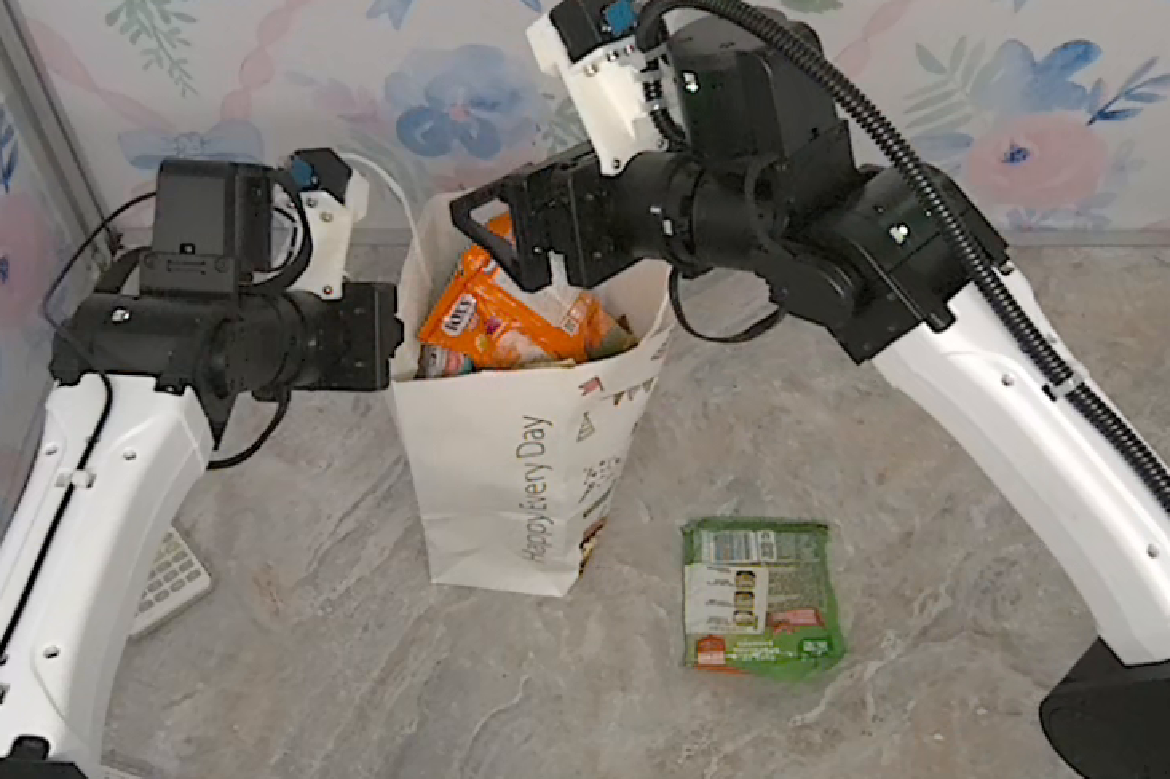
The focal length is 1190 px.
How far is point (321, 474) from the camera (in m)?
1.049
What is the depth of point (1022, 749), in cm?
89.7
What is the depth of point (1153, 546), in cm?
50.1
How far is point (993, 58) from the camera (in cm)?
110.8
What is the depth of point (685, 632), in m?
0.954
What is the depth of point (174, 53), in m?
1.102
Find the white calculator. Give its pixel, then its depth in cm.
(176, 578), 97.2 cm
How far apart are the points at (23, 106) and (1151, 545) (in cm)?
100.9
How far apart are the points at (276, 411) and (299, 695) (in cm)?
31.5
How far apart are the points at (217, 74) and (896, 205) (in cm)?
79.8
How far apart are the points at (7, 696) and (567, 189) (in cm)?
33.7
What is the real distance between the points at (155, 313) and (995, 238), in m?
0.391
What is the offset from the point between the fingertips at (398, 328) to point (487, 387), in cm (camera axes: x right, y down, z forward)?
6.5, 4.0, -3.1
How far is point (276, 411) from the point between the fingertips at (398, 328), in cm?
13.4
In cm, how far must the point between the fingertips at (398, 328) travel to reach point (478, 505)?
15.3
